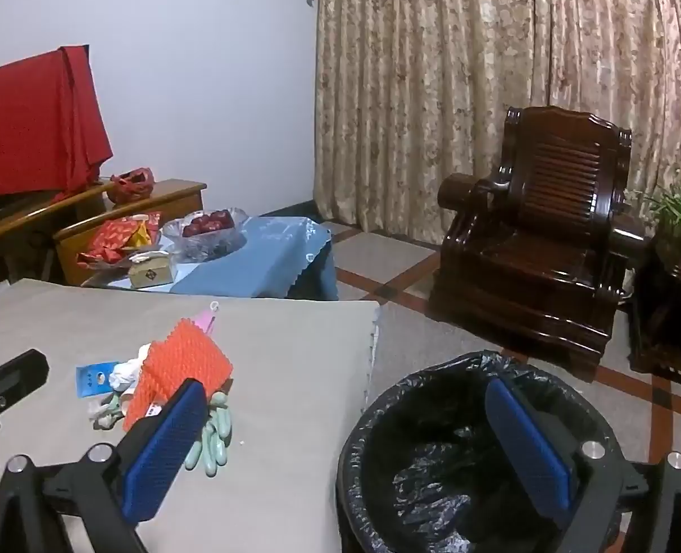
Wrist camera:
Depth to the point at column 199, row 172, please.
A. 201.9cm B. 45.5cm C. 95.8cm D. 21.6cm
A.
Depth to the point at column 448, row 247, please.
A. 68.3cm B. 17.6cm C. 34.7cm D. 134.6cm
D.
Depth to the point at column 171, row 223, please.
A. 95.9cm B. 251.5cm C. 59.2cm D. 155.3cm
A.
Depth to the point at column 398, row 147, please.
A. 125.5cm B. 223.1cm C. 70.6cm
B.
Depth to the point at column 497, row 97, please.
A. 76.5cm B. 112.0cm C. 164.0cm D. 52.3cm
C.
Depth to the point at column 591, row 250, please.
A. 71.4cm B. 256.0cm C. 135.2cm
C.
